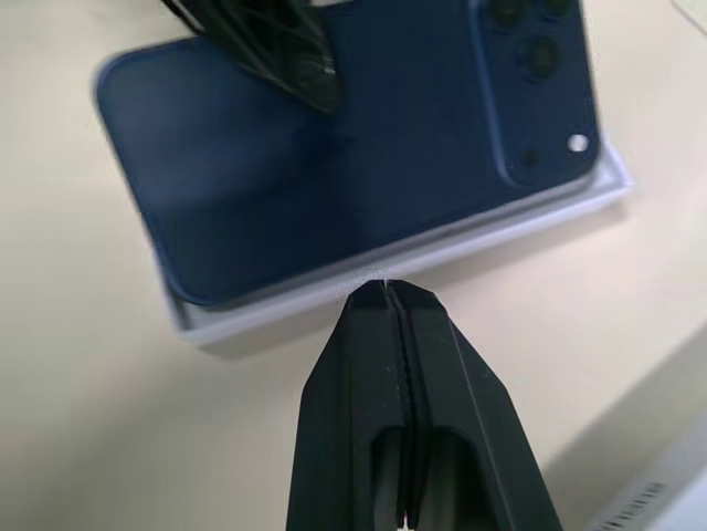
Could you check which is nearer to the camera, the spot at pixel (133, 92) or the spot at pixel (476, 258)? Return JSON.
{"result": "spot at pixel (133, 92)"}
dist the spot at pixel (324, 35) to the spot at pixel (133, 92), in inches? No need to be exact. Return JSON.
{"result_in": 2}
camera to the spot at pixel (182, 284) distance pls
Report lengths in inches. No need to be exact. Return JSON.
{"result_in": 5}
What's the straight distance from the spot at pixel (182, 284) over to the spot at pixel (476, 258), in inches? No need to be exact. Return JSON.
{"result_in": 4}
Distance of the spot at pixel (666, 480) from camera < 8 in? Return JSON.
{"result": true}
